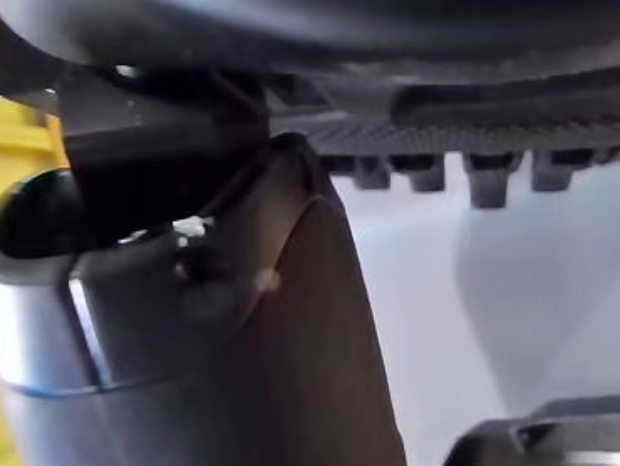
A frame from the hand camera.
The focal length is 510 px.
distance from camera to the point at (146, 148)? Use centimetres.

roughly 6.8 cm

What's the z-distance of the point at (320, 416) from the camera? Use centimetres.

roughly 6.9 cm

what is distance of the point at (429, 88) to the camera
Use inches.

roughly 2.6 in

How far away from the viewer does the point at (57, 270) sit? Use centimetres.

roughly 5.9 cm

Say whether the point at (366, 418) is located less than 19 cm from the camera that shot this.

yes

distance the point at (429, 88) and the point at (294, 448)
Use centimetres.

roughly 4.9 cm

